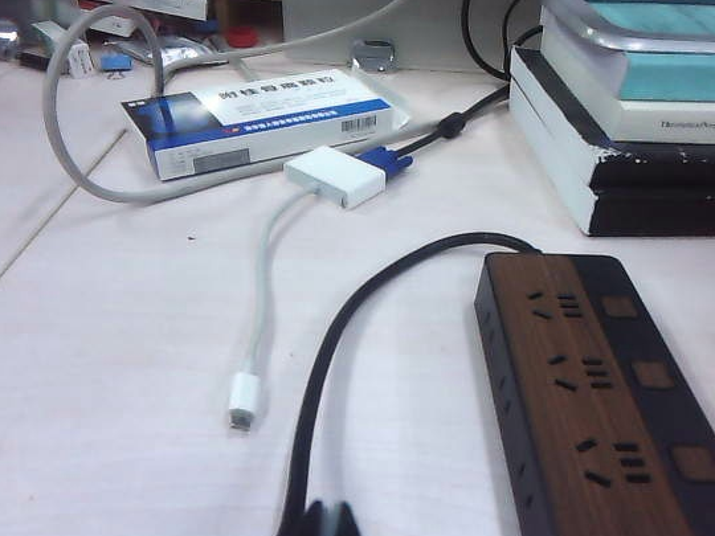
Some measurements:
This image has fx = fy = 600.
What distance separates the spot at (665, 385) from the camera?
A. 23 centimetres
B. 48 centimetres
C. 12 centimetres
A

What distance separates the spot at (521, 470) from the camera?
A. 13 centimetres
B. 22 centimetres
B

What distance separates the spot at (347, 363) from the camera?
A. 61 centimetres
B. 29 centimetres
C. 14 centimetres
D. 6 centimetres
B

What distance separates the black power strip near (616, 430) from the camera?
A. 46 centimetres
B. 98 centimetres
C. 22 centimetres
C

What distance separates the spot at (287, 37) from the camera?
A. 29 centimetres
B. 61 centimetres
B

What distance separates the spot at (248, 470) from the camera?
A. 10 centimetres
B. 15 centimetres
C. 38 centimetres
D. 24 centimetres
D

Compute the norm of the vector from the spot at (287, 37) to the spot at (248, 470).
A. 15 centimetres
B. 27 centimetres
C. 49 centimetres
C

